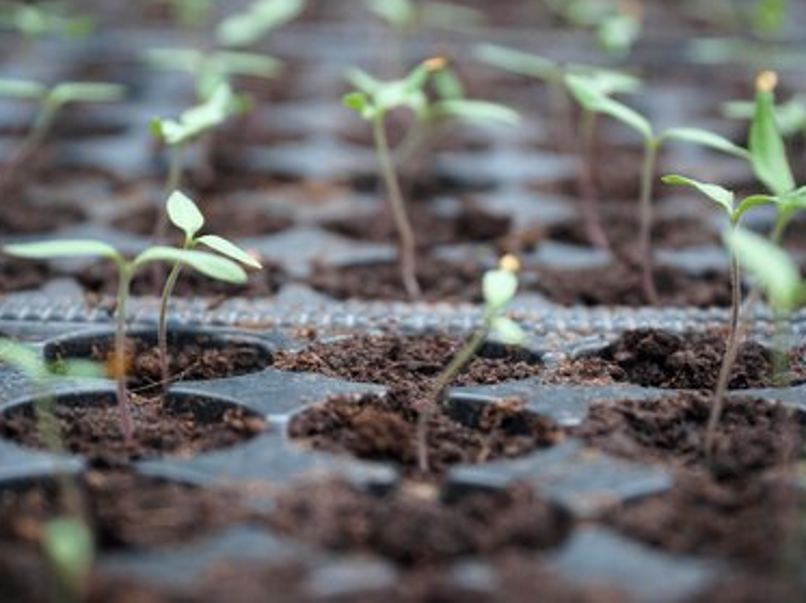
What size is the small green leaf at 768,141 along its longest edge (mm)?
20
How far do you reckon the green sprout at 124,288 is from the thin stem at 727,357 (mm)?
96
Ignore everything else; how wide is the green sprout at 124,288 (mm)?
36
